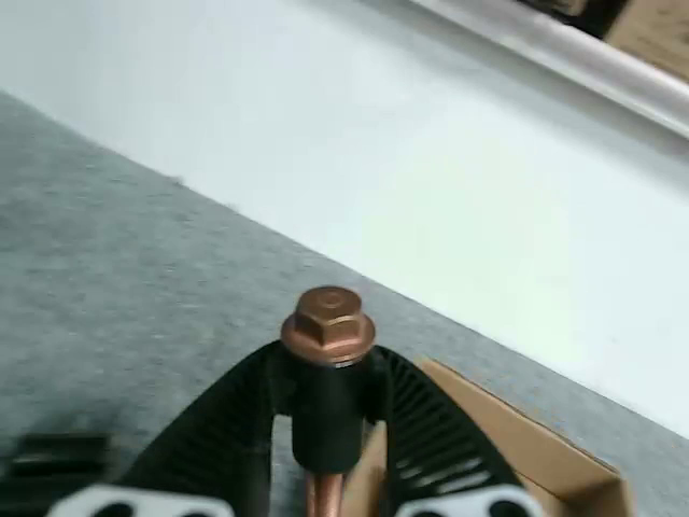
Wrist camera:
What depth does the camera see the point at (61, 55) at (millimetres)? approx. 463 mm
Seen from the camera, which is farther off, the point at (509, 374) or the point at (210, 436)? the point at (509, 374)
What is the depth value of the point at (613, 138) (millimetres)? approx. 395 mm
Between the point at (594, 255) and the point at (557, 191), what's the distance (millimetres)? approx. 69 mm
Kindly provide the distance between the point at (210, 436) and the point at (613, 138). Give it in millimetres. approx. 408 mm
How far does the camera sit from the point at (492, 354) (millimetres)? approx. 456 mm
Please tell me the depth of the point at (557, 191) as seen from the camera. Give it in millimetres. approx. 419 mm
Measure the straight-line distance from the point at (509, 374) to the point at (492, 354). Give it in millimetres. approx. 24 mm
